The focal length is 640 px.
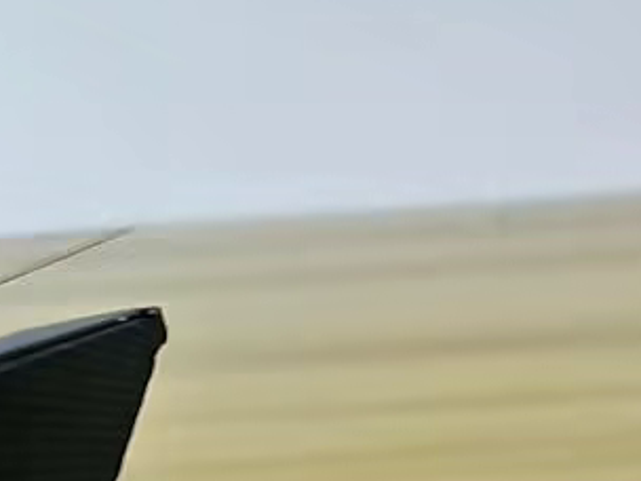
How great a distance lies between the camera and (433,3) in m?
0.569

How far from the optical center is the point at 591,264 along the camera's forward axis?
17.19 inches

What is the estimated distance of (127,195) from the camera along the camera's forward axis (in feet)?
2.302

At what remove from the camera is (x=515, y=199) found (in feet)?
2.018

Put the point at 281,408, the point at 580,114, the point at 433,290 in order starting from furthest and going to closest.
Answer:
the point at 580,114, the point at 433,290, the point at 281,408

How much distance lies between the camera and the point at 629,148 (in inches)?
22.59

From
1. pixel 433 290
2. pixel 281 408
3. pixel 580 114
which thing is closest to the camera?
pixel 281 408

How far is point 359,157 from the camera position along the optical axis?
2.070 feet

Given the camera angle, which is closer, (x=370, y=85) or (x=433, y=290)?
(x=433, y=290)

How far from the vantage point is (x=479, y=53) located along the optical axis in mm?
573

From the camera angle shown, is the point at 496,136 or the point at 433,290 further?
the point at 496,136

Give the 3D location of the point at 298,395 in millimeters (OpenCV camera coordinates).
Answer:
(-10, 76, 321)

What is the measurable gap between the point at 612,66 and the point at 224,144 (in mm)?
379

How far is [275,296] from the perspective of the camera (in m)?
0.473

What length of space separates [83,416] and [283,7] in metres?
0.564

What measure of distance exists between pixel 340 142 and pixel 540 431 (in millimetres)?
422

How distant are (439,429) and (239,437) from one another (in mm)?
89

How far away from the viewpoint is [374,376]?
0.325m

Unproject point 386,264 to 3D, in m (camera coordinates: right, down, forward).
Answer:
(0.052, 0.019, 0.502)

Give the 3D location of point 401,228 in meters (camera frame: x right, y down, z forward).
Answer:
(0.075, -0.011, 0.585)

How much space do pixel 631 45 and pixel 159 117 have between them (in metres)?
0.453

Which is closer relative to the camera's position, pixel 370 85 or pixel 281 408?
pixel 281 408

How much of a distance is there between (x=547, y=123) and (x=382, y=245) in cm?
20.2
